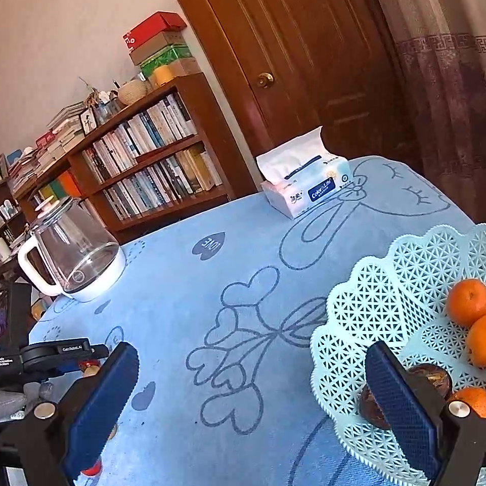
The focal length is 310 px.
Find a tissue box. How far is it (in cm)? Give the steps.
Location: (318, 180)
Edge pixels: (301, 166), (318, 204)
Apparent size = sqrt((318 - 301)^2 + (204 - 166)^2) = 42 px
Real size ≈ 6.5 cm
Distance = focal length * real size / apparent size = 310 * 6.5 / 42 = 48.0 cm
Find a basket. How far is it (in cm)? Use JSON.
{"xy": [391, 298], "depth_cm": 24.5}
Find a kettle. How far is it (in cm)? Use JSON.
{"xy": [85, 260], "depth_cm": 53.2}
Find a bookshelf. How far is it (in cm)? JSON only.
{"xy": [211, 134], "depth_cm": 124.9}
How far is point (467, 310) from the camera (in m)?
0.192
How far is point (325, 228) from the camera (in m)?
0.406
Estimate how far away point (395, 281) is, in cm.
24.8
